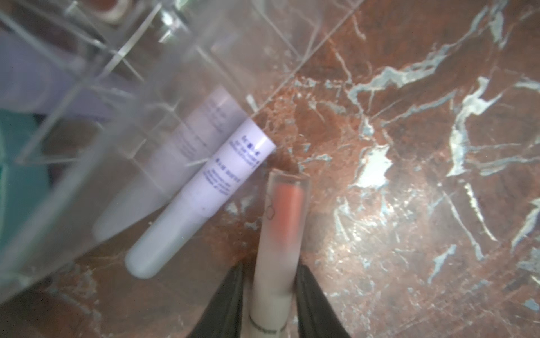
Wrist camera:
### For this image, is the camera closer to point <162, 302> or not, when compared with the frosted lipstick @ <284, 211>? Return a boolean.
false

### Need the farther of the lilac lipstick @ <204, 199> and point <90, 294> from the camera. Answer in a sentence.
As for the lilac lipstick @ <204, 199> and point <90, 294>, the farther away is point <90, 294>.

### How far from the camera would you say point <483, 266> is? Answer in a sentence.
From the lens, point <483, 266> is about 0.095 m away.

### What's the range from the camera to point <330, 261>? Answer in a sentence.
The range from the camera to point <330, 261> is 0.096 m.

